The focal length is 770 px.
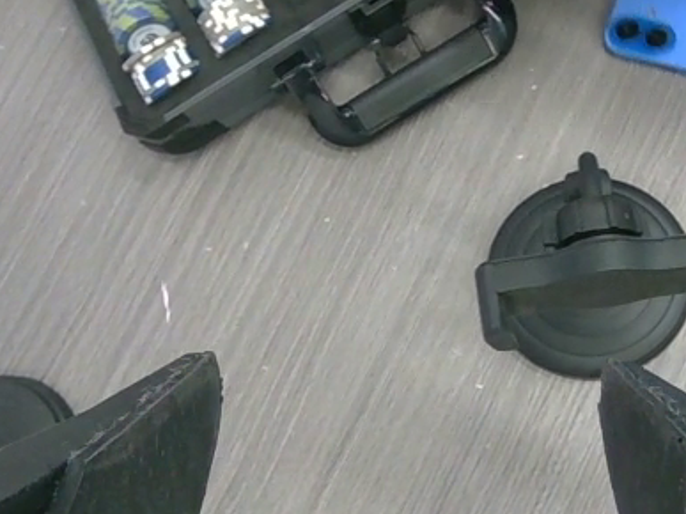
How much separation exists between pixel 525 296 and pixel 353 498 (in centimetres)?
23.6

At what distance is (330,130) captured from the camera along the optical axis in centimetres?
46.2

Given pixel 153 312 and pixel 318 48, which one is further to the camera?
pixel 153 312

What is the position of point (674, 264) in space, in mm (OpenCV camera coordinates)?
(95, 2, 210)

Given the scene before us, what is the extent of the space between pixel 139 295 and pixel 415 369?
186 millimetres

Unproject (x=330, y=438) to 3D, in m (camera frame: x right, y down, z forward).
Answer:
(-0.006, 0.104, 0.440)

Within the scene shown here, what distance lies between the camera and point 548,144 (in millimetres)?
445

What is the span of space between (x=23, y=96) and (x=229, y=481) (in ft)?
1.026

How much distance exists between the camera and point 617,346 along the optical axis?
1.292 feet

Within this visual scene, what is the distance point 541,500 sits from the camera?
1.305 ft

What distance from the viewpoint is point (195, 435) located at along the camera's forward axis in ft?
0.451

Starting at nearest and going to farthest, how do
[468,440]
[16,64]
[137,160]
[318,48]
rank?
1. [468,440]
2. [318,48]
3. [137,160]
4. [16,64]

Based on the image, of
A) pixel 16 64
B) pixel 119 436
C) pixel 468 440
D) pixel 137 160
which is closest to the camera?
pixel 119 436

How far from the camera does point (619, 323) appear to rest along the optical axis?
39.7 centimetres

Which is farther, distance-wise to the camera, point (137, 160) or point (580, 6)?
point (137, 160)

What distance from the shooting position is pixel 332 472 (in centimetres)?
43.5

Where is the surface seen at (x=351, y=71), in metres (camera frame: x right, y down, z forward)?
(0.007, -0.118, 0.492)

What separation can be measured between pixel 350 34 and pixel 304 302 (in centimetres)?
16.4

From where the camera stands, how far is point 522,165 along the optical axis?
44.6cm

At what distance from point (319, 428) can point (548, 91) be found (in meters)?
0.241

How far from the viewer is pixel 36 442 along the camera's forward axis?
0.335 ft

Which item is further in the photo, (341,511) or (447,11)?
(447,11)

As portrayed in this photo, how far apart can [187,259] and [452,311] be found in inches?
6.84
